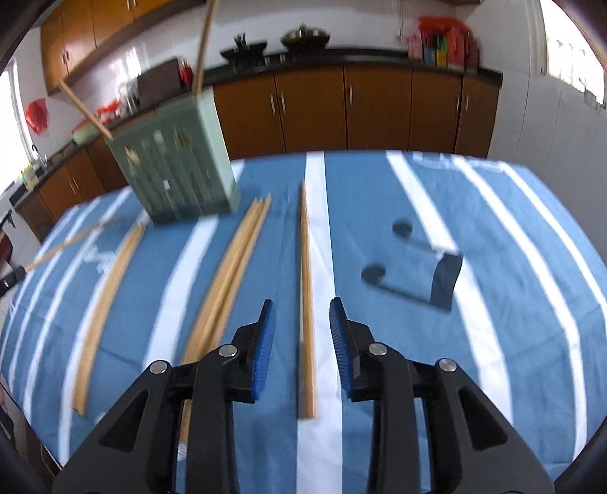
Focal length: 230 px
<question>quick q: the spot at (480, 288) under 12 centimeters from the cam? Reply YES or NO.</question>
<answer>NO.</answer>
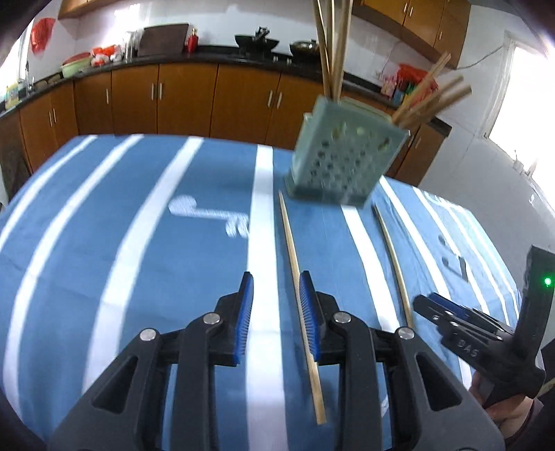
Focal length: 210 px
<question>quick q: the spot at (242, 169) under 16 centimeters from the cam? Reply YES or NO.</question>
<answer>NO.</answer>
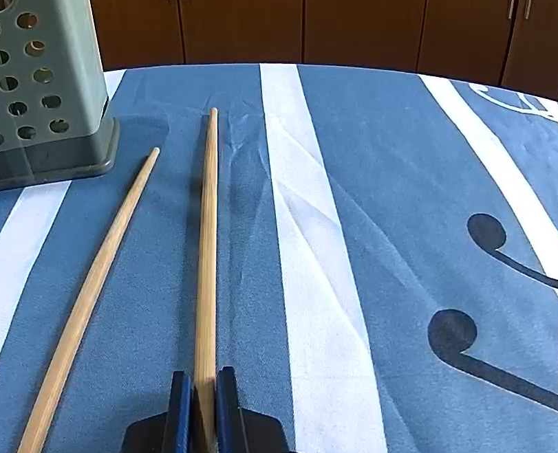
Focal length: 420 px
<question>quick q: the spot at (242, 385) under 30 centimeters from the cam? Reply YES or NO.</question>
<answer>YES.</answer>
